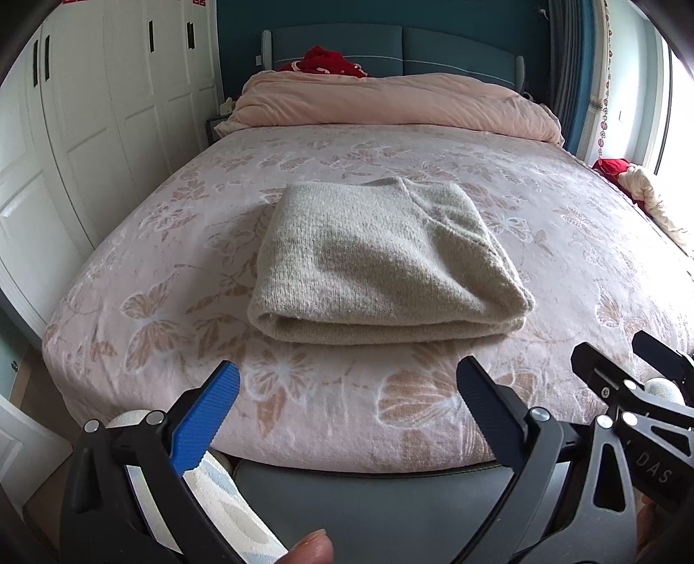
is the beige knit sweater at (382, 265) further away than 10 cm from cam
Yes
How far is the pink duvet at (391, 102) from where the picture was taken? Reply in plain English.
86.0 cm.
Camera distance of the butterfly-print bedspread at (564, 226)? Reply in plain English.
The depth is 39.7 cm.
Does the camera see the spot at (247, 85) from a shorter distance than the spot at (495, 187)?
No
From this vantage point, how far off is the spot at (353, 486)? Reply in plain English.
It's about 17.0 cm away.
